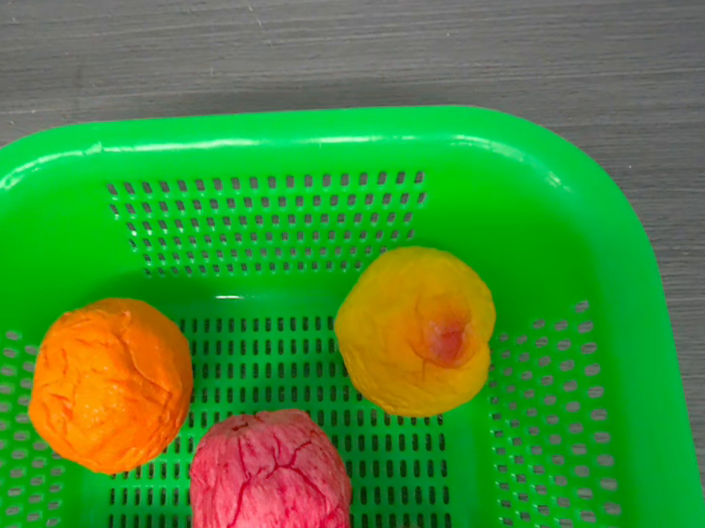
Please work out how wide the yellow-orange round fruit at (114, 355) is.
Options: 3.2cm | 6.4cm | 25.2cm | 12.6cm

6.4cm

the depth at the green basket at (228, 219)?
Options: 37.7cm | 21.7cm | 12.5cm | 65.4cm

21.7cm

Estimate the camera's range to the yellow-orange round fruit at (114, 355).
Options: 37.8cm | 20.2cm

20.2cm

